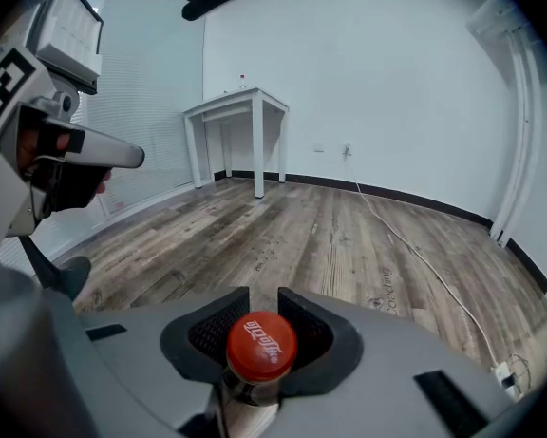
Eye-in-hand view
what is distance of the surface at (223, 113) to the camera
A: 90 cm
B: 196 cm
C: 423 cm
A
Find the depth of the surface at (367, 296).
A: 19 cm
B: 37 cm
C: 69 cm
B
Please tell me the depth of the surface at (155, 290) as seen from the camera.
A: 66 cm
B: 34 cm
C: 127 cm
B
Tell me which of the surface at (231, 175) and the surface at (328, 267) sits nearer to the lens.
A: the surface at (328, 267)
B: the surface at (231, 175)
A
